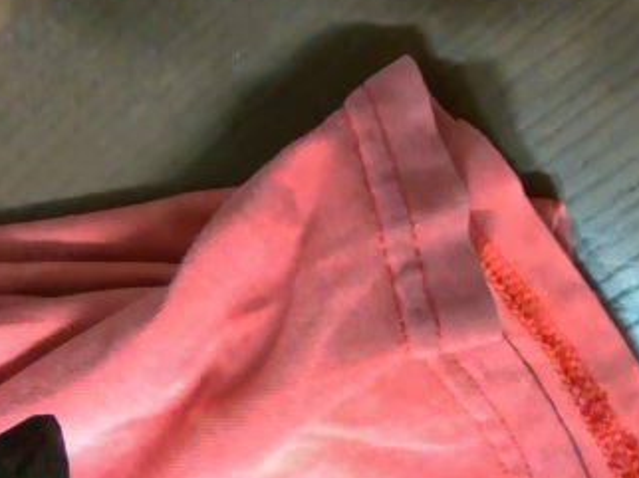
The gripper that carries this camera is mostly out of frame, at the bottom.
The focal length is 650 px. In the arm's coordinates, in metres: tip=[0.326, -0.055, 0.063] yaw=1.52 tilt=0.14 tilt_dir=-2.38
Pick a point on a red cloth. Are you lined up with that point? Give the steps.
Red cloth: at (316, 350)
Going straight down, the gripper lands at: (372, 347)
Offset right in the picture ~ -0.012 m
Offset up in the picture ~ -0.003 m
Picture right, in the arm's axes = (cos(yaw), sin(yaw)) = (cos(1.52), sin(1.52)) = (0.051, 0.999)
Picture up, in the arm's axes = (-sin(yaw), cos(yaw)) = (-0.999, 0.051)
Move = offset right * picture right + offset up * picture up = -0.012 * (0.051, 0.999) + (-0.003) * (-0.999, 0.051) = (0.002, -0.012) m
Target = tip + move = (0.326, -0.055) + (0.002, -0.012) = (0.328, -0.067) m
Length of the move = sqrt(0.002**2 + (-0.012)**2) = 0.012 m
Lined up (within 0.02 m)? 0.012 < 0.02, so yes
